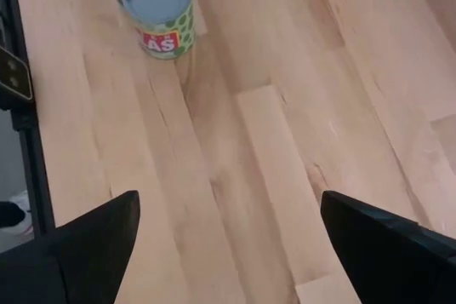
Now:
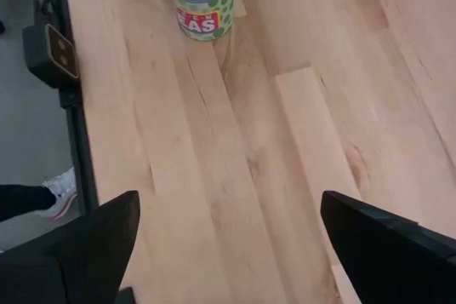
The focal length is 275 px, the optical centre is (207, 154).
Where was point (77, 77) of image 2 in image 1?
[31, 97]
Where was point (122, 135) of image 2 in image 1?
[80, 158]
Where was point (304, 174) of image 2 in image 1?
[267, 192]
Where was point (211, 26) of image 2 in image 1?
[170, 46]
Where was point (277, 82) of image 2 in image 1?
[239, 100]
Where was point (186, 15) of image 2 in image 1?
[144, 35]
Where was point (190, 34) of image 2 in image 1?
[151, 53]
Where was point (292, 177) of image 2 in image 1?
[255, 196]
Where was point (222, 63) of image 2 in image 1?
[183, 81]
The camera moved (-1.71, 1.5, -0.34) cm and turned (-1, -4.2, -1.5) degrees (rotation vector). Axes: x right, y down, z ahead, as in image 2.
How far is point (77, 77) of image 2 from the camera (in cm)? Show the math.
Same point in image 1: (31, 97)
Lens distortion: small
Without the rotation = (31, 97) rotated by (1, 4.2, 1.5) degrees = (59, 90)
Shift in x = 59 − 77 = -18 px
Pixels from centre = 59 − 207 = -148 px
Depth = (focal length × move right − pixels from centre × move ahead) / shift = (275 × (-1.71) − (-148) × (-0.34)) / (-18) = (-470.25 − 50.32) / (-18) = -520.57 / (-18) = 28.9 cm
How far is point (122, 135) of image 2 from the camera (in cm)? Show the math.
Same point in image 1: (80, 158)
Lens distortion: small
Without the rotation = (80, 158) rotated by (1, 4.2, 1.5) degrees = (104, 150)
Shift in x = 104 − 122 = -18 px
Pixels from centre = 104 − 207 = -103 px
Depth = (focal length × move right − pixels from centre × move ahead) / shift = (275 × (-1.71) − (-103) × (-0.34)) / (-18) = (-470.25 − 35.02) / (-18) = -505.27 / (-18) = 28.1 cm
